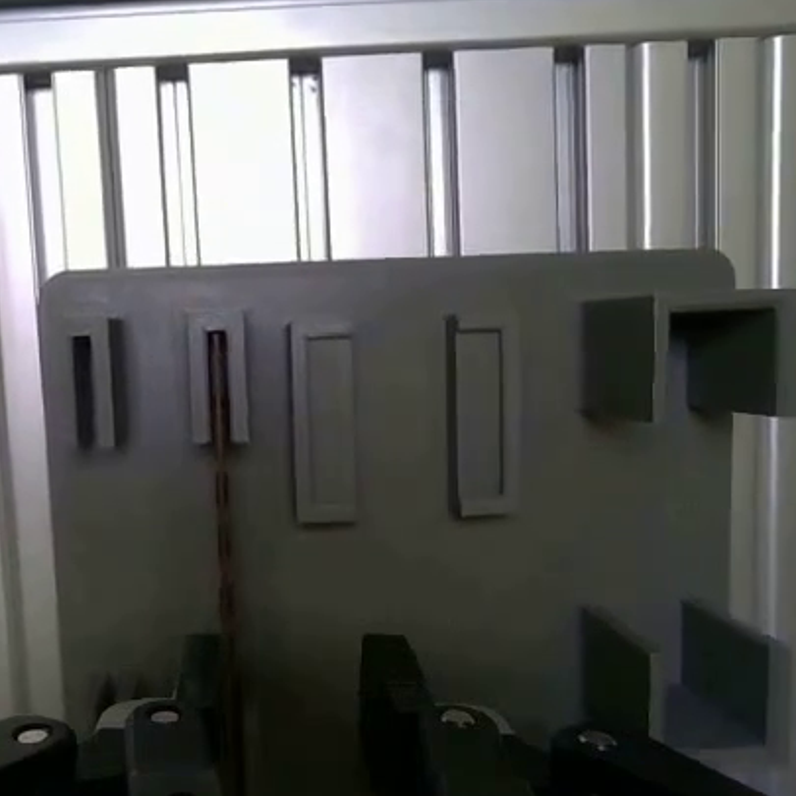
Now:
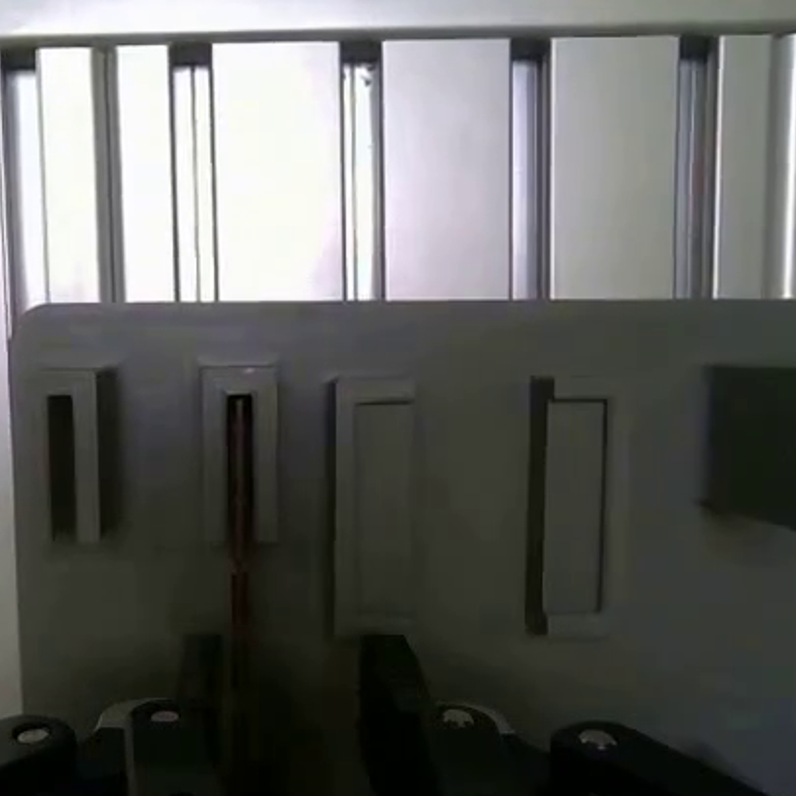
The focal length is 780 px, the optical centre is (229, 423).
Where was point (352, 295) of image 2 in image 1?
[305, 260]
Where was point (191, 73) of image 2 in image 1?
[173, 88]
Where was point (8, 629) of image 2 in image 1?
[43, 529]
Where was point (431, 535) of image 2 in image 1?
[371, 442]
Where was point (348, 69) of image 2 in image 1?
[297, 81]
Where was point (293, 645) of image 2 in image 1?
[267, 531]
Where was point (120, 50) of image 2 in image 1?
[117, 71]
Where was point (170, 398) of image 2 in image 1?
[164, 340]
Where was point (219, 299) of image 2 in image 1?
[200, 264]
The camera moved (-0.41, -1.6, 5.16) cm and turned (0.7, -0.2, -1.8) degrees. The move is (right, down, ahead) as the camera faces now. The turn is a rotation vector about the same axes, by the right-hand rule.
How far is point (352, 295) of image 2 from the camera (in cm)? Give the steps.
Match in image 1: (305, 260)
Lens distortion: small
Without the rotation = (305, 260) rotated by (-0.7, 0.2, 1.8) degrees = (312, 272)
Shift in x = 312 − 352 = -40 px
Pixels from centre = 312 − 229 = 83 px
Depth = (focal length × move right − pixels from centre × move ahead) / shift = (780 × (-0.41) − 83 × 5.16) / (-40) = (-319.8 − 428.28) / (-40) = -748.08 / (-40) = 18.7 cm
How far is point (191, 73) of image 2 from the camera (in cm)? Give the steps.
Match in image 1: (173, 88)
Lens distortion: small
Without the rotation = (173, 88) rotated by (-0.7, 0.2, 1.8) degrees = (186, 98)
Shift in y = 98 − 73 = 25 px
Pixels from centre = 98 − 423 = -325 px
Depth = (focal length × move down − pixels from centre × move ahead) / shift = (780 × (-1.6) − (-325) × 5.16) / 25 = (-1248 − (-1677)) / 25 = 429 / 25 = 17.2 cm
